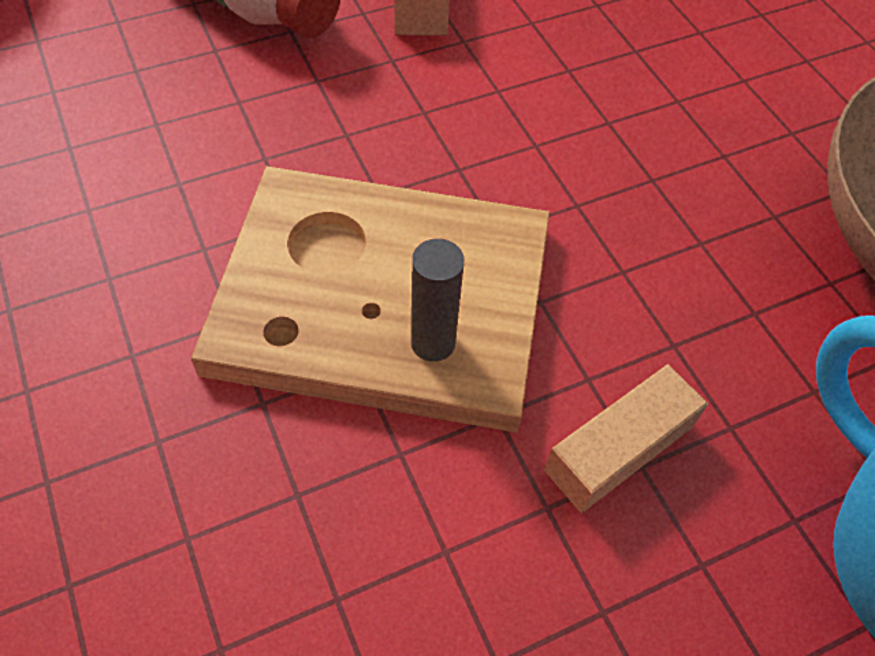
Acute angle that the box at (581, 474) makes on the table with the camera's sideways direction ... 37°
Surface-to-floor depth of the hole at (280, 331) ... 9 mm
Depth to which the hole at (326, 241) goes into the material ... 8 mm
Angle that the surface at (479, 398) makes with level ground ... 0°
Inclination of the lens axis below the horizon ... 58°
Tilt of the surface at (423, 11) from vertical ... 0°
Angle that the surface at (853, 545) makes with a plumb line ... 9°
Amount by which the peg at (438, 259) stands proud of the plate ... 51 mm
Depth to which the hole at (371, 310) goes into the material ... 8 mm
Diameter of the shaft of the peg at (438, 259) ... 17 mm
